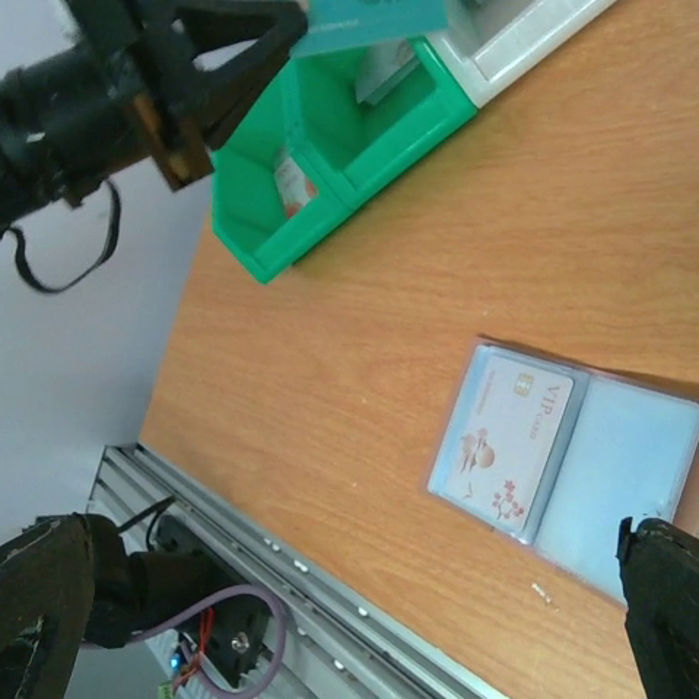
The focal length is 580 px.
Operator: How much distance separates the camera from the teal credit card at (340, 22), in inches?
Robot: around 11.4 in
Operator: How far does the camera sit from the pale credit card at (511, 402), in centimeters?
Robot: around 32.1 cm
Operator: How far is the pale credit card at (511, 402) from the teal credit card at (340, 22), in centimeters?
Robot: around 22.0 cm
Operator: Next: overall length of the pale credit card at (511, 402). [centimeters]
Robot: around 8.8 cm
